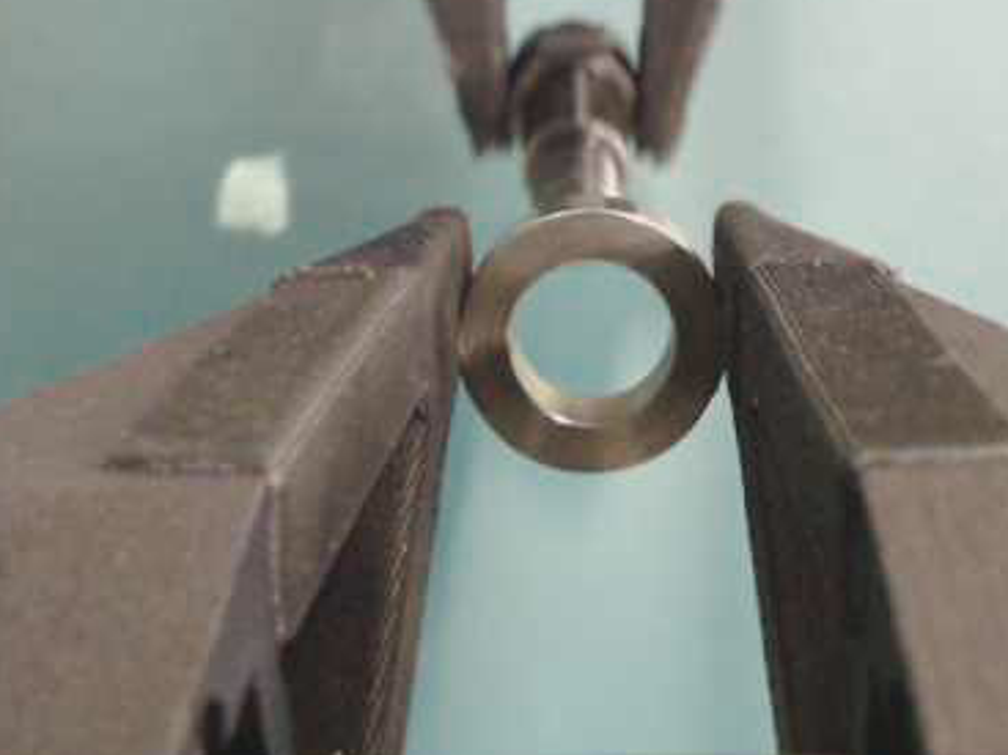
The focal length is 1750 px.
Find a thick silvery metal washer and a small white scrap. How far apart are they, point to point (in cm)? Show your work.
Thick silvery metal washer: pixel (594, 336), depth ≈ 31.6 cm
Small white scrap: pixel (254, 190), depth ≈ 31.8 cm
Offset in the image plane ≈ 6.7 cm
Depth offset = 31.8 − 31.6 = 0.2 cm
Total distance = √(offset in the image plane² + depth offset²) = √(6.7² + 0.2²) = 6.7 cm
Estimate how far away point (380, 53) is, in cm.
34.6
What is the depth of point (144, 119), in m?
0.323
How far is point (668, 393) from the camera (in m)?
0.163
